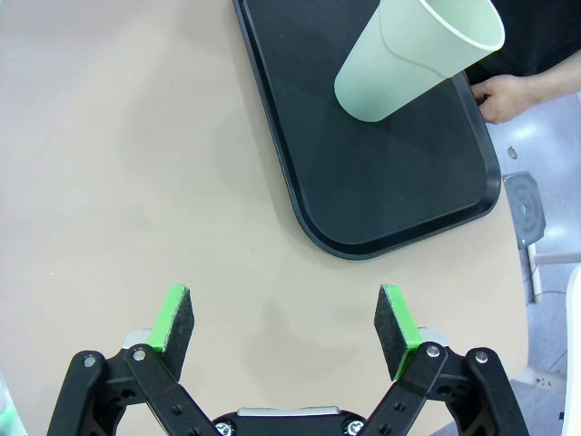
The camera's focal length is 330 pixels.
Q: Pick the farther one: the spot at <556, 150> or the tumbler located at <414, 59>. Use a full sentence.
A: In this photo, of the spot at <556, 150> and the tumbler located at <414, 59>, the more distant one is the spot at <556, 150>.
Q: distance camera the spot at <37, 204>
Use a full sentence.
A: The spot at <37, 204> sits 23.6 cm from the camera.
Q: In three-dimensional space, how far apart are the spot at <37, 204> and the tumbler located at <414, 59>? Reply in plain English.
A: Straight-line distance, the spot at <37, 204> to the tumbler located at <414, 59>: 33.4 cm.
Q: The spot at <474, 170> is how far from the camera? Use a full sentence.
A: The distance between the lens and the spot at <474, 170> is 34.5 cm.
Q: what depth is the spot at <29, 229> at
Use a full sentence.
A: The image puts the spot at <29, 229> at a depth of 23.1 cm.
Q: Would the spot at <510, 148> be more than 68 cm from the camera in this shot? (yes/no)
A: yes
